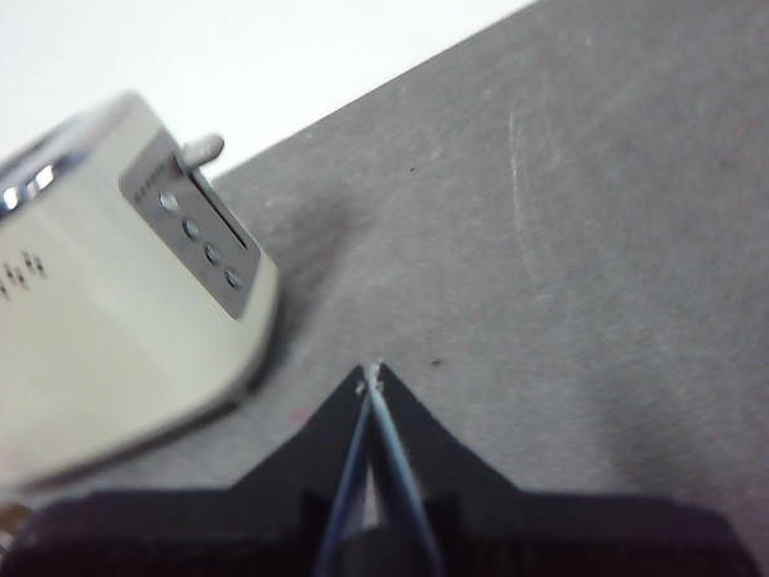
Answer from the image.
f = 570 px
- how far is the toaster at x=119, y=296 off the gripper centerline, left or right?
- left 14.0 centimetres
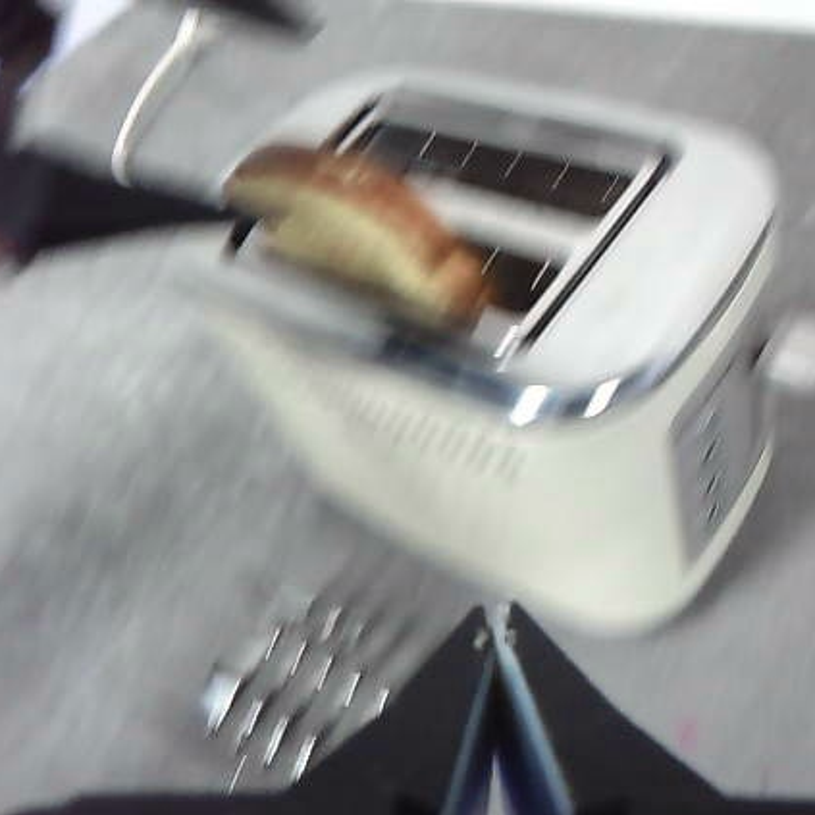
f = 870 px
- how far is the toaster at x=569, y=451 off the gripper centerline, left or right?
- right 2.4 centimetres
